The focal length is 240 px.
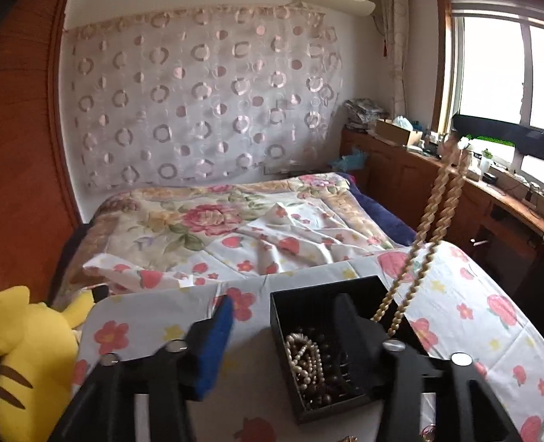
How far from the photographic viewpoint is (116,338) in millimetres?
224

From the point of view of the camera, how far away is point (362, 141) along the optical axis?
1875 millimetres

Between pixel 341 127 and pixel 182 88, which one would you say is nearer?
pixel 182 88

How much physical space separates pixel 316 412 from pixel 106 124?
82.10 inches

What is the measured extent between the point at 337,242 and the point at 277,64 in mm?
1592

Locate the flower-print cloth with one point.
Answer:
(481, 286)

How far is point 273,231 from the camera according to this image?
90.5cm

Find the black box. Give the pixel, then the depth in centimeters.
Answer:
(286, 306), 23.8 centimeters

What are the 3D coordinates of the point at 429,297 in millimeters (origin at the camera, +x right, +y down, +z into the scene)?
(235, 112, 289)

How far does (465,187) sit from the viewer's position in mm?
1042

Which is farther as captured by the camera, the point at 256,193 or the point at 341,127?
the point at 341,127

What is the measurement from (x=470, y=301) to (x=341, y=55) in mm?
2206

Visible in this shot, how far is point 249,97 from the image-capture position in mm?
1741

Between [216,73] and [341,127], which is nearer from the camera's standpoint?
[216,73]

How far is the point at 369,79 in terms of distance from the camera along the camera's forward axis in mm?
1901

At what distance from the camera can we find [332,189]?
49.75 inches

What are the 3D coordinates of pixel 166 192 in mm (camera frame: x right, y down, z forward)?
(-565, -160, 1196)

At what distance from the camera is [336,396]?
16.7 centimetres

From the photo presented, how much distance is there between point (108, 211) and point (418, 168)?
1856 millimetres

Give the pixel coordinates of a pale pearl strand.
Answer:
(305,354)
